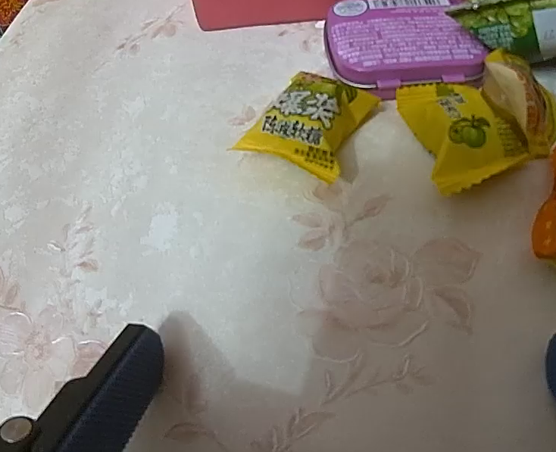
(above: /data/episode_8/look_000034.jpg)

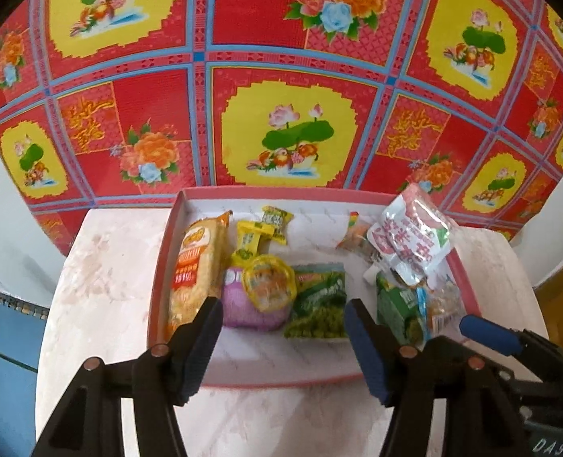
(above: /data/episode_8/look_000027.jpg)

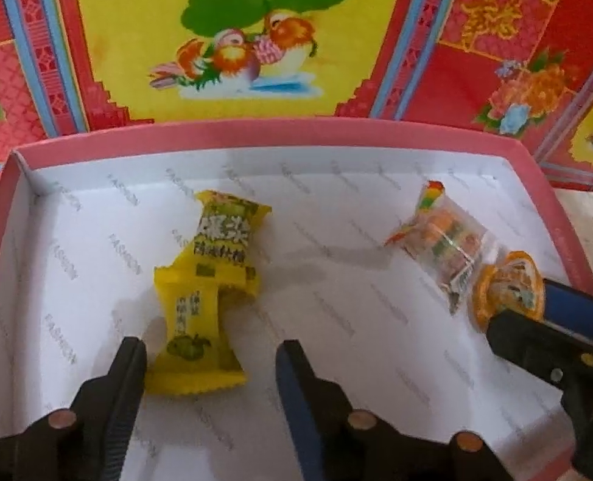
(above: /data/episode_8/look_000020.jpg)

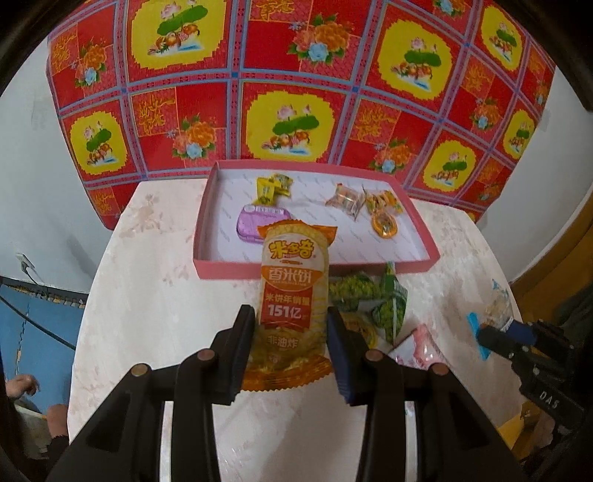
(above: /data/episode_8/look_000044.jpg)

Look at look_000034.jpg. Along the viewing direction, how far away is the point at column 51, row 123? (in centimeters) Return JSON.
{"value_cm": 17.1}
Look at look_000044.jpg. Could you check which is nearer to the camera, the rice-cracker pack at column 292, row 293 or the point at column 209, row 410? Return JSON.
{"value": "point at column 209, row 410"}
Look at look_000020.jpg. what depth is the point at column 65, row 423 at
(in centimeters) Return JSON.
{"value_cm": 6.3}
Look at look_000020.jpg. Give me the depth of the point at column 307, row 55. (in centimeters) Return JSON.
{"value_cm": 13.5}
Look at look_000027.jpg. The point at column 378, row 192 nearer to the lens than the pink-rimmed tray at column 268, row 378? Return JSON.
{"value": false}
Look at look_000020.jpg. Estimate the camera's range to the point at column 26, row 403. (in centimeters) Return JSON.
{"value_cm": 9.7}
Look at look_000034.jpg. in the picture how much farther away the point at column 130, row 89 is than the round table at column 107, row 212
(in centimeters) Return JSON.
{"value_cm": 2.9}
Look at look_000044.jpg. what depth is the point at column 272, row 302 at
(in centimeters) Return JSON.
{"value_cm": 11.3}
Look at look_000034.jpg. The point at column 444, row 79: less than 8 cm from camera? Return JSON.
{"value": false}
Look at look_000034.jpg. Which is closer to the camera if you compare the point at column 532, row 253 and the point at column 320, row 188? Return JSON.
{"value": "point at column 532, row 253"}
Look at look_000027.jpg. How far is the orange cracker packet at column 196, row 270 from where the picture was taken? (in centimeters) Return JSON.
{"value_cm": 16.5}
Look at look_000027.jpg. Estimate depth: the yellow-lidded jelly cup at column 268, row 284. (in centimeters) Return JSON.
{"value_cm": 16.5}
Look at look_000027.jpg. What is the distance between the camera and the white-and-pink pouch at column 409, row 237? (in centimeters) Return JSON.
{"value_cm": 19.5}
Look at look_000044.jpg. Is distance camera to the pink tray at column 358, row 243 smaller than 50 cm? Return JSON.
{"value": true}
